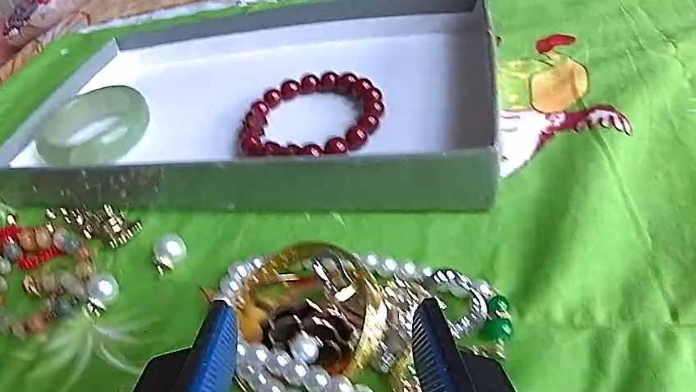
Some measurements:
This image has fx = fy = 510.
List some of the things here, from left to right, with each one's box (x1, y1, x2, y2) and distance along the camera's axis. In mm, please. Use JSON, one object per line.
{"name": "green jade bangle", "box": [35, 85, 150, 168], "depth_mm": 321}
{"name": "pearl earring", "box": [153, 233, 187, 274], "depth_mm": 209}
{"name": "gold bangle", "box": [228, 242, 387, 378], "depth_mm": 153}
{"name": "red bead bracelet", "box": [239, 71, 385, 157], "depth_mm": 261}

